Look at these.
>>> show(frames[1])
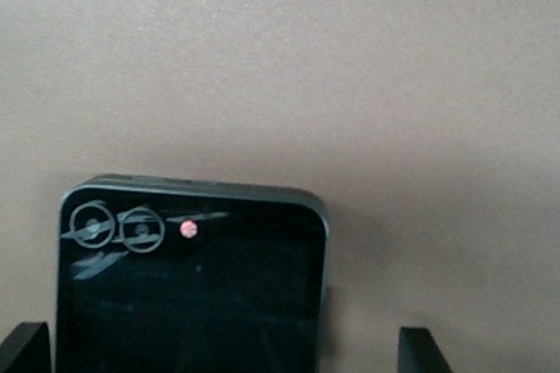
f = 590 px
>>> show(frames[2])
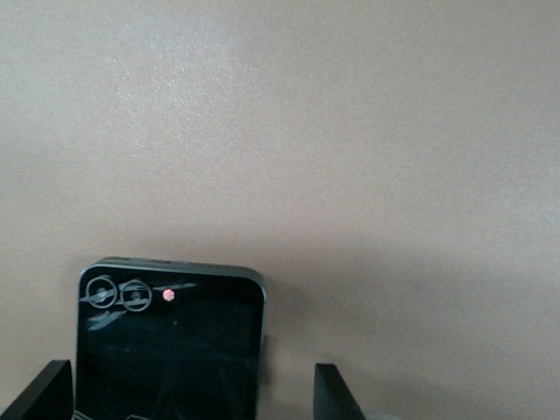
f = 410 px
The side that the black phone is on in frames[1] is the left.
